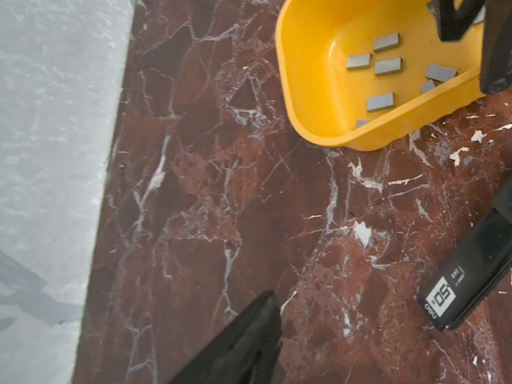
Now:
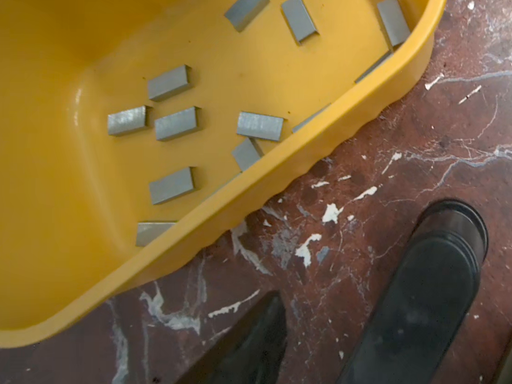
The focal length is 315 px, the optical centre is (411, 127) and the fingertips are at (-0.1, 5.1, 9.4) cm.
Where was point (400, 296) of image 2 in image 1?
out of view
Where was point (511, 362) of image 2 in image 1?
out of view
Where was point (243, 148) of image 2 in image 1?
[428, 85]
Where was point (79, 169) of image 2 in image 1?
[329, 83]
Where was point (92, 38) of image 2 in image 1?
[349, 10]
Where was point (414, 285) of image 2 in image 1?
out of view
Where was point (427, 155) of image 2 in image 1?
out of view
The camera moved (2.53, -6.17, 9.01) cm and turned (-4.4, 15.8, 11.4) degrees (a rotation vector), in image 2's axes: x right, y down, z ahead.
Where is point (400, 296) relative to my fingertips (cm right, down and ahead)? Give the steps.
Same point in image 1: out of view, so can't triangulate
Depth by eye ≈ 10.3 cm
Right of the camera ≈ -0.3 cm
Down from the camera ≈ 5.2 cm
Offset = (right, down, depth) − fingertips = (-0.3, 5.2, 10.3) − (-0.1, 5.1, 9.4) = (-0.2, 0.1, 0.9) cm
Is that point where the fingertips would close? maybe
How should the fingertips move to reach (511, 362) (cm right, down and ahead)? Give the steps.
Same point in image 1: out of view, so can't triangulate
Depth by eye ≈ 14.1 cm
Right of the camera ≈ 4.5 cm
Down from the camera ≈ 9.8 cm
Offset = (right, down, depth) − fingertips = (4.5, 9.8, 14.1) − (-0.1, 5.1, 9.4) = (4.6, 4.7, 4.7) cm
Is that point where the fingertips would close? no
